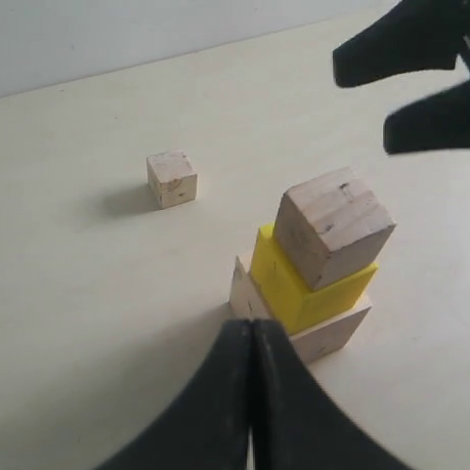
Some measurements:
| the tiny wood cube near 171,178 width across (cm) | 5 |
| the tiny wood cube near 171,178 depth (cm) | 49 |
